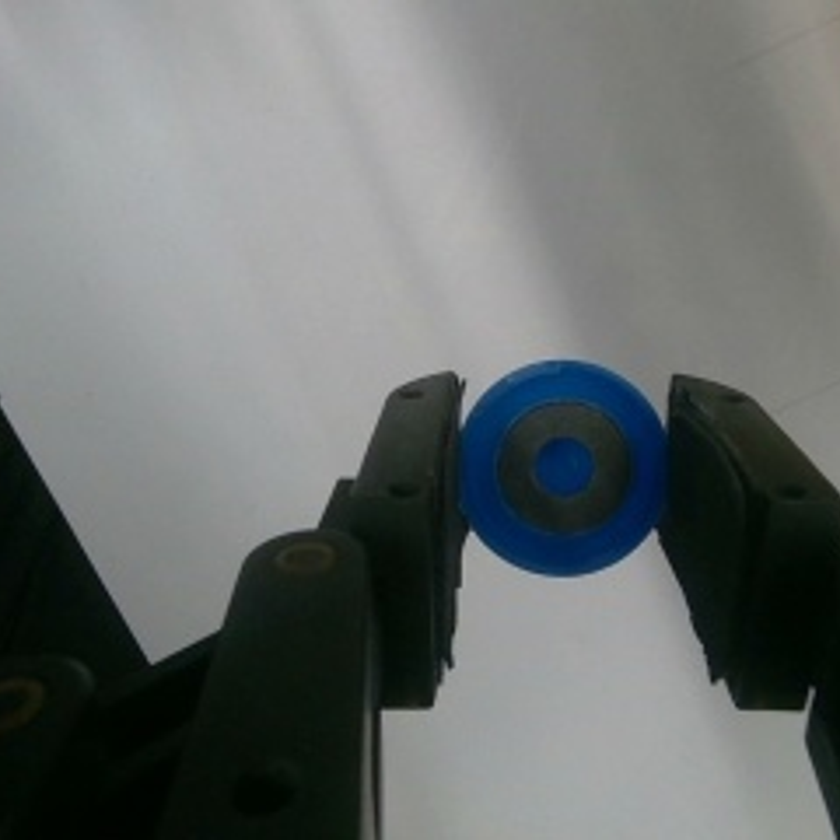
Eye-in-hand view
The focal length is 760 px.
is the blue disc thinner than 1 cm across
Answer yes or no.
No

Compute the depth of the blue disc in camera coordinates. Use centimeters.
9.0

